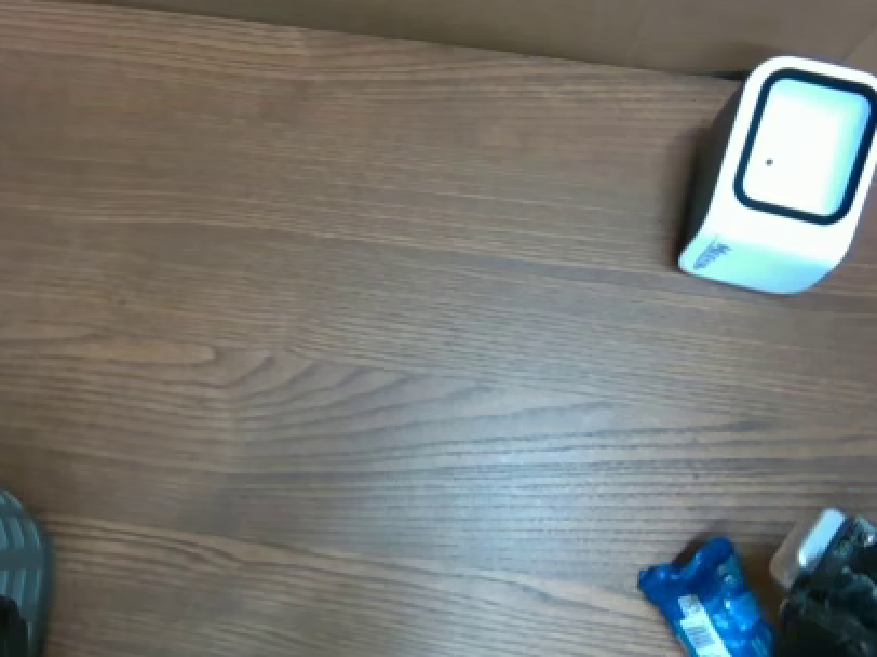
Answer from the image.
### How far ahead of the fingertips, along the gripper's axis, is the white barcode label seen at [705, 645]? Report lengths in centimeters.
23.2cm

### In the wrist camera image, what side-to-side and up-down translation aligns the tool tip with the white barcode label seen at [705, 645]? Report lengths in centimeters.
18.6cm to the right; 24.2cm down

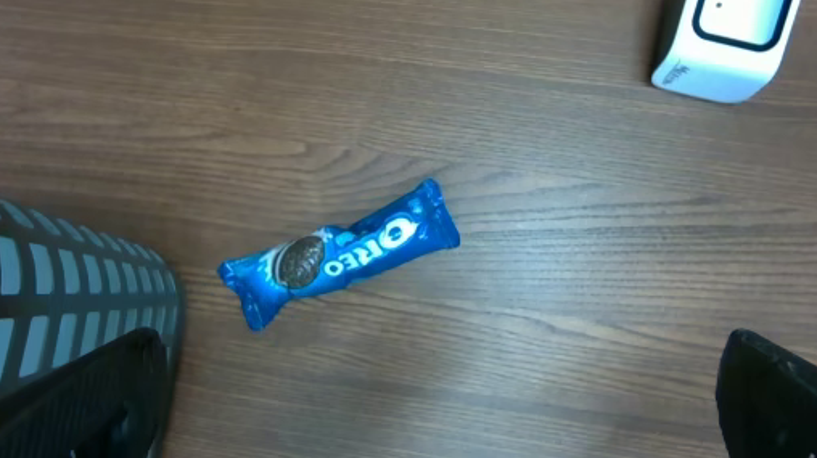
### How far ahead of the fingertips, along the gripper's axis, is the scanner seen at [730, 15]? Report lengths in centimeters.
36.8cm

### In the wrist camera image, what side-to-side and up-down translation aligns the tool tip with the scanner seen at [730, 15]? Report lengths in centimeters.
24.1cm to the right; 0.3cm up

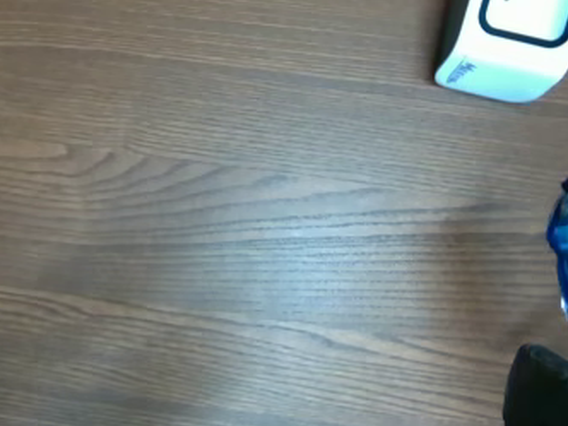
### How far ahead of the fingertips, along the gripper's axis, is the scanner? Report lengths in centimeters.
36.9cm

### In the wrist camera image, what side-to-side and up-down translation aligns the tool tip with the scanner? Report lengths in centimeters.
24.3cm to the right; 0.5cm up

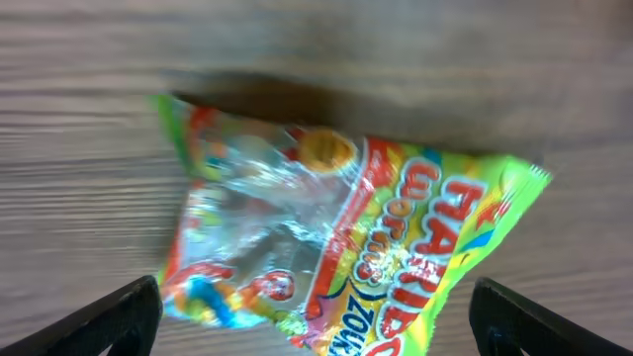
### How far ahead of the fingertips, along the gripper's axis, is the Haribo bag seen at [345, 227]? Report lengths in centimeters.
4.5cm

